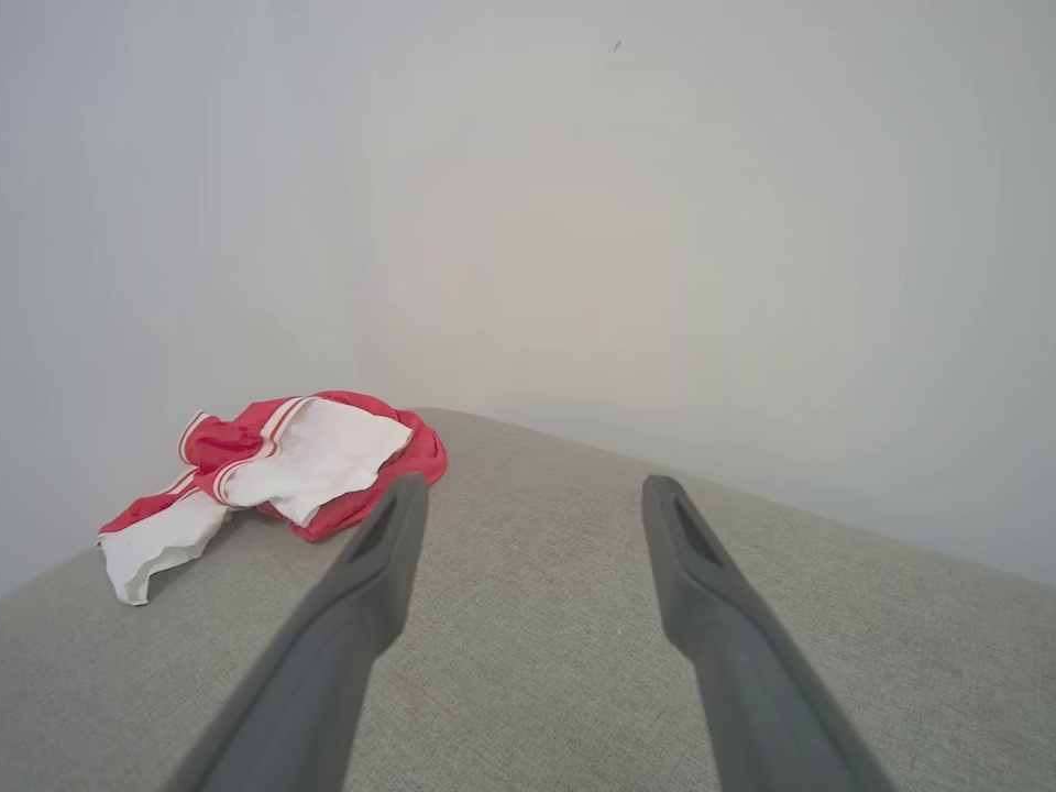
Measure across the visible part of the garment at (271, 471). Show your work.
Real span ≈ 27.7 cm
Opposite edges: (99, 534), (419, 418)
Span in the image = √((419 - 99)² + (534 - 418)²) = 340 px
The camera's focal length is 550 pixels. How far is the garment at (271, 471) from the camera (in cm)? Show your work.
Depth = focal length · real span / span in the image = 550 · 27.7 / 340 = 44.8 cm
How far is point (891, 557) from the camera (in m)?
0.343
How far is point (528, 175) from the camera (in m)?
0.602
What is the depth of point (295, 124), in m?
0.849
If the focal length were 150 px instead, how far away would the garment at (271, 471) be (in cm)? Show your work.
Depth = focal length · real span / span in the image = 150 · 27.7 / 340 = 12.2 cm
